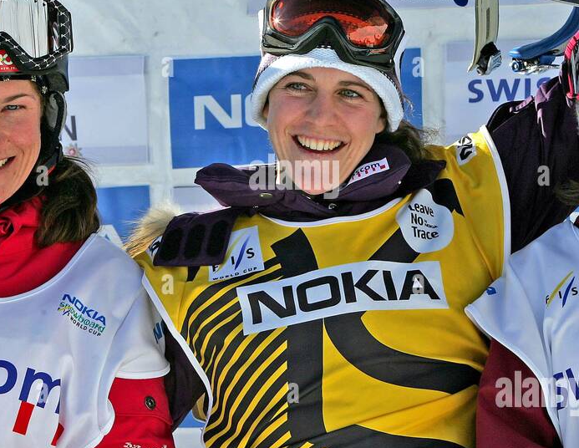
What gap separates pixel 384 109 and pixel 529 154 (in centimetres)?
31

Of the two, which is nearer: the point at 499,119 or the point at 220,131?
the point at 499,119

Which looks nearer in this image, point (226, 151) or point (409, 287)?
point (409, 287)

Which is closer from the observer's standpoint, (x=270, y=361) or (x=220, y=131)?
(x=270, y=361)

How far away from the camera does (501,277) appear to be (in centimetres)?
235

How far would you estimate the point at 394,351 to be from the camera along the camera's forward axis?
2.29 m

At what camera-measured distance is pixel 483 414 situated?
2.22m

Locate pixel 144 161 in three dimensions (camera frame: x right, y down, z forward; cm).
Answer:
(-44, -19, 370)

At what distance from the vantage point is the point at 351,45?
2437 mm

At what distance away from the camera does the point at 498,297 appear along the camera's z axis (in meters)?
2.29

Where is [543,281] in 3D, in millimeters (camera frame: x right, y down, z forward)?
(476, 107, 2284)

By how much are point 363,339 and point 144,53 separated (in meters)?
1.69

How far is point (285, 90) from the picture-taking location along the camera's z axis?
248cm

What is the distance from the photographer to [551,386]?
2194mm

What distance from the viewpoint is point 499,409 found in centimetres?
222

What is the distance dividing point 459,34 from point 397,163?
53.1 inches

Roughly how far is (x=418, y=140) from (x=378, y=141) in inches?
3.6

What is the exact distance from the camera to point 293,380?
230 centimetres

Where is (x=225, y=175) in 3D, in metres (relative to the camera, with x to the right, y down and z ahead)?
(-0.13, -0.10, 2.47)

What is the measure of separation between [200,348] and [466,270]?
1.78ft

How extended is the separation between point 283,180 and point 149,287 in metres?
0.34
